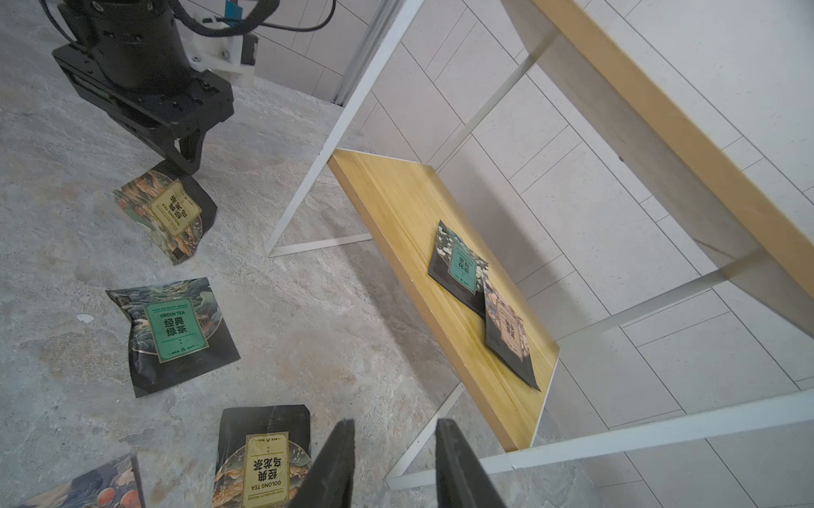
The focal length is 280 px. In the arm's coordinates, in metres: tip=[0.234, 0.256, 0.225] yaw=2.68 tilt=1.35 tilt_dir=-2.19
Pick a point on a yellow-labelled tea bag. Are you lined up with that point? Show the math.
Yellow-labelled tea bag: at (265, 457)
Where the gripper would land, going straight down: below the picture
Offset right in the picture ≈ 0.010 m
Offset up in the picture ≈ 0.042 m
Picture right, in the arm's axes = (cos(yaw), sin(yaw)) = (cos(2.68), sin(2.68)) = (-0.895, 0.445)
Picture up, in the arm's axes = (-sin(yaw), cos(yaw)) = (-0.445, -0.895)
Move = offset right · picture right + offset up · picture up = 0.010 · (-0.895, 0.445) + 0.042 · (-0.445, -0.895) = (-0.028, -0.033) m
Goal = tip + move = (0.234, 0.256) + (-0.028, -0.033) = (0.206, 0.223) m
Length of the move = √((-0.028)² + (-0.033)²) = 0.043 m
Lined up (within 0.02 m)? 0.043 ≥ 0.02, so no
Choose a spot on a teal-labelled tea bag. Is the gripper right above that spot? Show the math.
Teal-labelled tea bag: at (460, 268)
Where the gripper would land, going straight down: below the picture
Offset right in the picture ≈ 0.108 m
Offset up in the picture ≈ 0.181 m
Picture right, in the arm's axes = (cos(yaw), sin(yaw)) = (cos(2.68), sin(2.68)) = (-0.895, 0.445)
Picture up, in the arm's axes = (-sin(yaw), cos(yaw)) = (-0.445, -0.895)
Move = offset right · picture right + offset up · picture up = 0.108 · (-0.895, 0.445) + 0.181 · (-0.445, -0.895) = (-0.177, -0.114) m
Goal = tip + move = (0.234, 0.256) + (-0.177, -0.114) = (0.057, 0.142) m
Length of the move = √((-0.177)² + (-0.114)²) = 0.211 m
Lined up (within 0.02 m)? 0.211 ≥ 0.02, so no
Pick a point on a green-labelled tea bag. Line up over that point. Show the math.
Green-labelled tea bag: at (175, 329)
Where the gripper would land, going straight down: below the picture
Offset right in the picture ≈ -0.099 m
Offset up in the picture ≈ 0.117 m
Picture right, in the arm's axes = (cos(yaw), sin(yaw)) = (cos(2.68), sin(2.68)) = (-0.895, 0.445)
Picture up, in the arm's axes = (-sin(yaw), cos(yaw)) = (-0.445, -0.895)
Move = offset right · picture right + offset up · picture up = -0.099 · (-0.895, 0.445) + 0.117 · (-0.445, -0.895) = (0.037, -0.149) m
Goal = tip + move = (0.234, 0.256) + (0.037, -0.149) = (0.271, 0.107) m
Length of the move = √(0.037² + (-0.149)²) = 0.154 m
Lined up before the move (within 0.02 m)? 0.154 ≥ 0.02, so no
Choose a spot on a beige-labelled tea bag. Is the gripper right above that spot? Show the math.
Beige-labelled tea bag: at (165, 211)
Where the gripper would land, going straight down: below the picture
Offset right in the picture ≈ -0.154 m
Offset up in the picture ≈ 0.195 m
Picture right, in the arm's axes = (cos(yaw), sin(yaw)) = (cos(2.68), sin(2.68)) = (-0.895, 0.445)
Picture up, in the arm's axes = (-sin(yaw), cos(yaw)) = (-0.445, -0.895)
Move = offset right · picture right + offset up · picture up = -0.154 · (-0.895, 0.445) + 0.195 · (-0.445, -0.895) = (0.051, -0.243) m
Goal = tip + move = (0.234, 0.256) + (0.051, -0.243) = (0.285, 0.013) m
Length of the move = √(0.051² + (-0.243)²) = 0.248 m
Lined up (within 0.02 m)? 0.248 ≥ 0.02, so no
